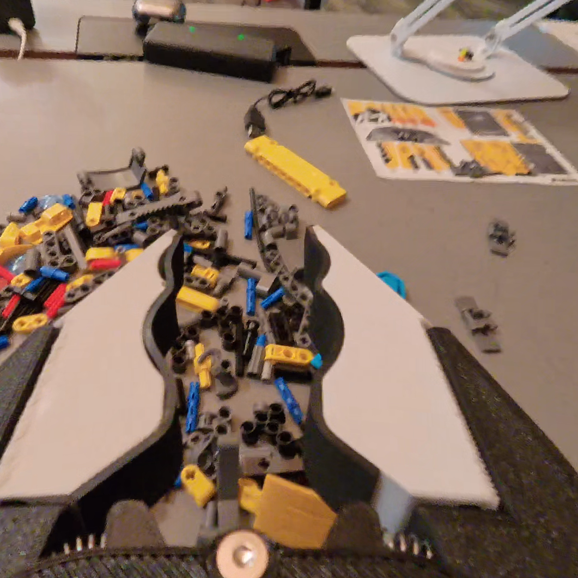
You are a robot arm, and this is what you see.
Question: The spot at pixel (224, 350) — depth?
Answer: Roughly 225 mm from the viewpoint.

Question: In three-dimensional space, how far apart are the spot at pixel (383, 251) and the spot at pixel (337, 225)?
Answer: Roughly 36 mm in a straight line.

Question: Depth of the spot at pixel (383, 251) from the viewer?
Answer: Looks like 299 mm.

